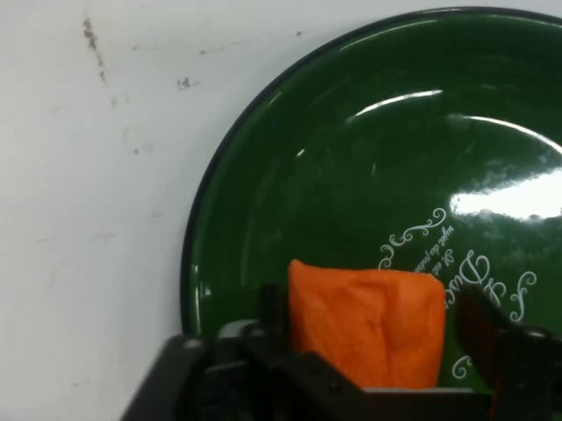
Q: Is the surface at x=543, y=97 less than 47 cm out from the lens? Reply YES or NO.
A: YES
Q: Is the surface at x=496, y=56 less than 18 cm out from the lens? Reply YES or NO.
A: NO
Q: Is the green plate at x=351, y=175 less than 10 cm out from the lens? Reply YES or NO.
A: NO
